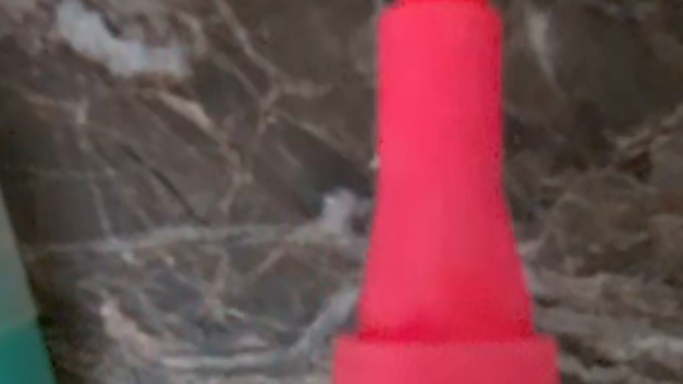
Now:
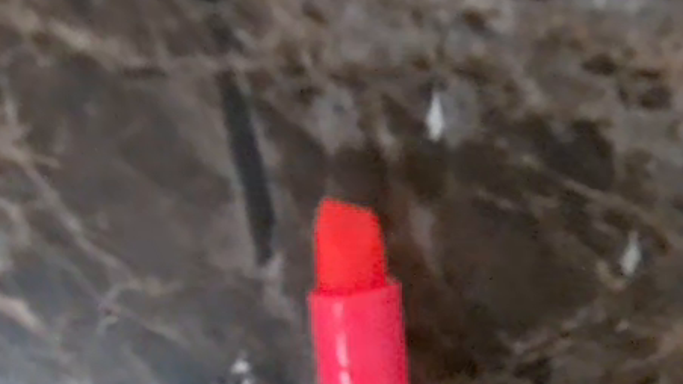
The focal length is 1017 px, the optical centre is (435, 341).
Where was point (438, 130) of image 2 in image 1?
out of view
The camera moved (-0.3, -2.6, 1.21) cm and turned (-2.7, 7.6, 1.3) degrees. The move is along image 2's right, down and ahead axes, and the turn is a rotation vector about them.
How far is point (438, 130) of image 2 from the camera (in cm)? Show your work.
Match in image 1: out of view, so can't triangulate
Depth by eye ≈ 9.3 cm
